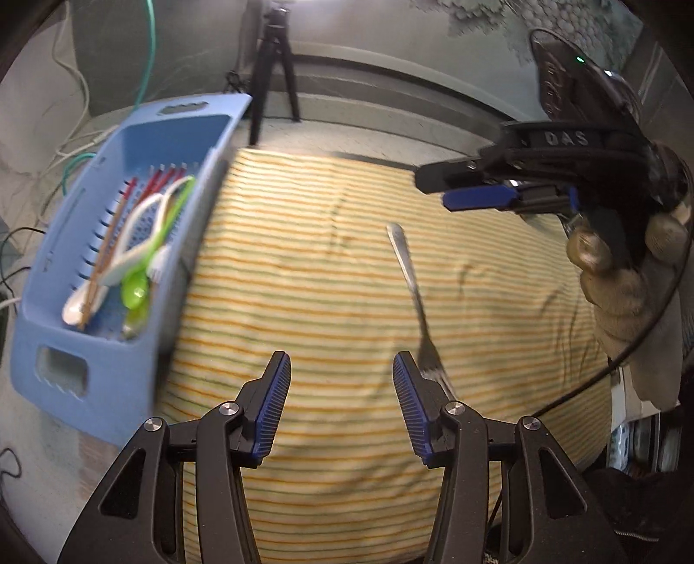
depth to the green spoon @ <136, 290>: 7 inches
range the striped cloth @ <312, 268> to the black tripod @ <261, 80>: 11 inches
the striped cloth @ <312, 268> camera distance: 9 inches
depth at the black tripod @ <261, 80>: 10 inches
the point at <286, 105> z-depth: 14 inches
